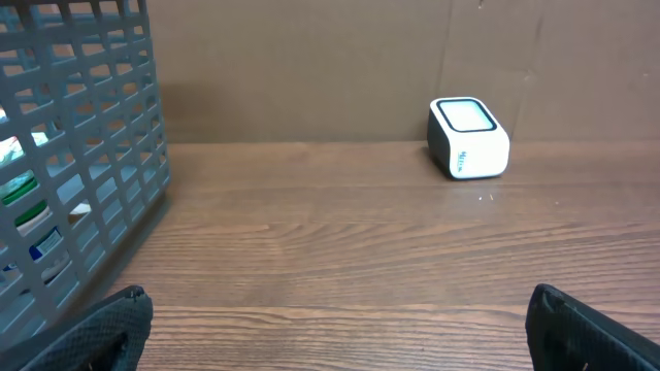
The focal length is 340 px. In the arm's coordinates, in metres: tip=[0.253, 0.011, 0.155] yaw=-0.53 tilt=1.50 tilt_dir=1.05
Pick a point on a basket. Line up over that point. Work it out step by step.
Basket: at (99, 171)
Spot straight below the gripper: below the image
Gap right in the image ≈ -0.201 m
Gap up in the image ≈ 0.188 m
Image right, in the arm's axes = (cos(yaw), sin(yaw)) = (cos(-0.53), sin(-0.53)) = (0.863, -0.506)
Image up, in the arm's axes = (-sin(yaw), cos(yaw)) = (0.506, 0.863)
Move = gap right × image right + gap up × image up = -0.201 × (0.863, -0.506) + 0.188 × (0.506, 0.863) = (-0.078, 0.264) m
New position = tip + move = (0.253, 0.011) + (-0.078, 0.264) = (0.175, 0.275) m
Distance to move = √((-0.078)² + 0.264²) = 0.275 m
Lined up to begin with (within 0.02 m)? 0.275 ≥ 0.02, so no
